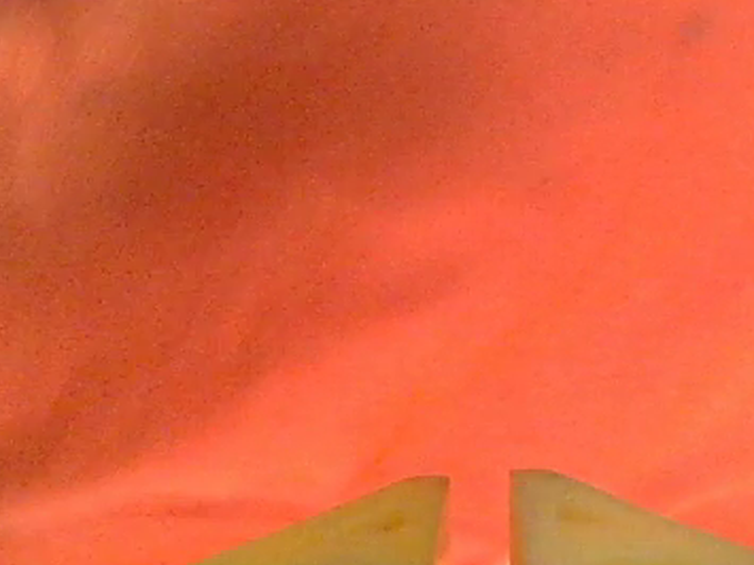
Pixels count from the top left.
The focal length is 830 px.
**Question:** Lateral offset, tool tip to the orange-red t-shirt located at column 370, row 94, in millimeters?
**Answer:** left by 17mm

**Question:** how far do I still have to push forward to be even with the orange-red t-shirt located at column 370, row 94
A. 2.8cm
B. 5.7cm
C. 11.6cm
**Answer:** B

